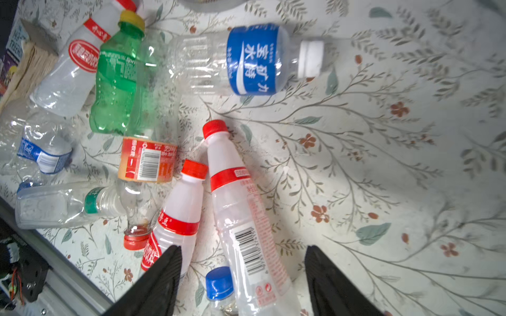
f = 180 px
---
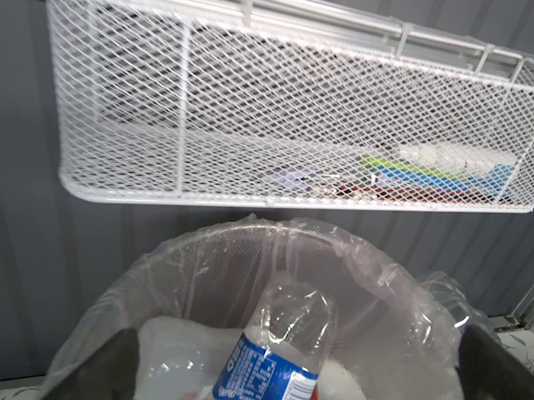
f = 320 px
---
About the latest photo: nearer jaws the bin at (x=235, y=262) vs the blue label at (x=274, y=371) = The blue label.
